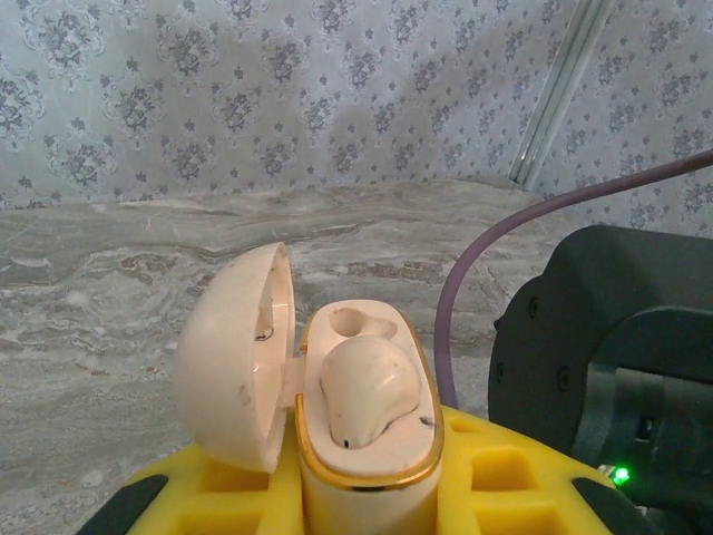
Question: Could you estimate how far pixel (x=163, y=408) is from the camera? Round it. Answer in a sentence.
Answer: Pixel (x=163, y=408) sits 30 cm from the camera.

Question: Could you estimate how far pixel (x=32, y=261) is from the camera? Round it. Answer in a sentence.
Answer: Pixel (x=32, y=261) sits 40 cm from the camera.

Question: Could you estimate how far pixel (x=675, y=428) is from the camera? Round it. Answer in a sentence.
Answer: Pixel (x=675, y=428) sits 9 cm from the camera.

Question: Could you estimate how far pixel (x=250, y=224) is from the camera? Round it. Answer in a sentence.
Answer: Pixel (x=250, y=224) sits 52 cm from the camera.

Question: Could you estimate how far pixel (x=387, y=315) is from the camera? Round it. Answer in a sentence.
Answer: Pixel (x=387, y=315) sits 9 cm from the camera.

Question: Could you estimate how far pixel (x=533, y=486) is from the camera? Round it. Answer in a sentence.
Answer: Pixel (x=533, y=486) sits 6 cm from the camera.

